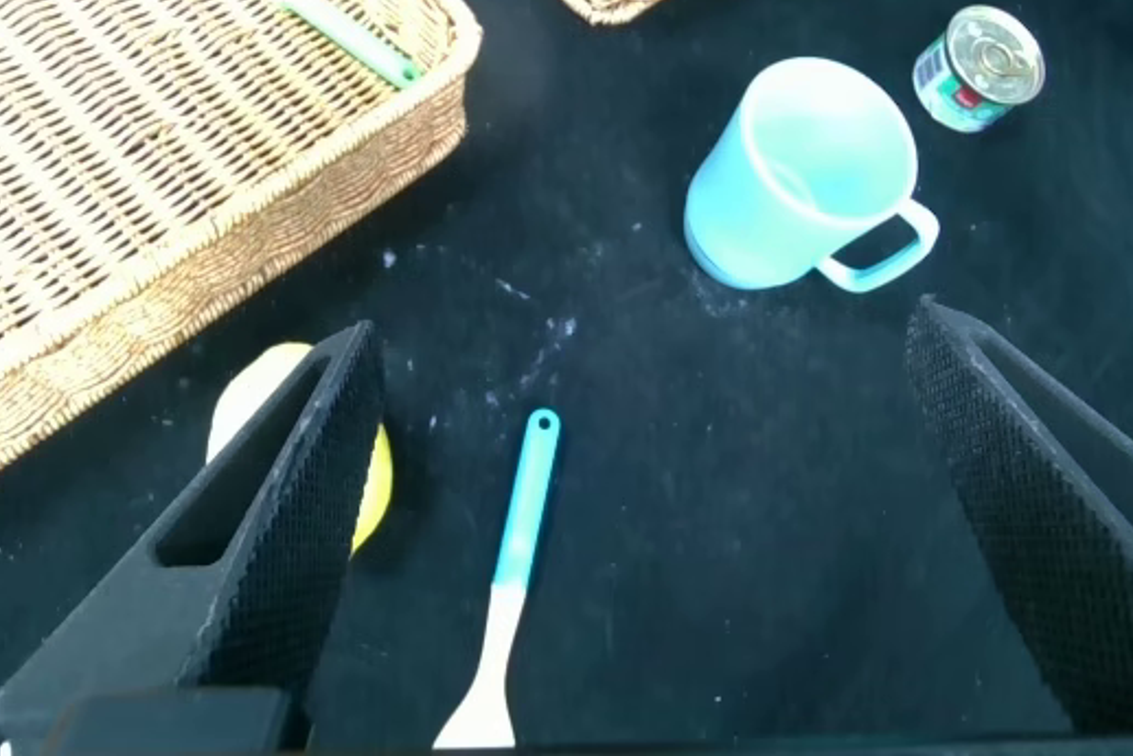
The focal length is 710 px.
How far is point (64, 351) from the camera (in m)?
0.245
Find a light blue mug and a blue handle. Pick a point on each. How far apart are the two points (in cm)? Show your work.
Light blue mug: at (807, 174), depth ≈ 34.3 cm
Blue handle: at (544, 426), depth ≈ 31.7 cm
Offset in the image plane ≈ 17.4 cm
Depth offset = 34.3 - 31.7 = 2.6 cm
Distance = √(offset in the image plane² + depth offset²) = √(17.4² + 2.6²) = 17.6 cm
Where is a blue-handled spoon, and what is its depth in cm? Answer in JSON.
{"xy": [481, 711], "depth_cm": 28.8}
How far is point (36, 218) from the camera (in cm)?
29.6
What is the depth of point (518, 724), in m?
0.292
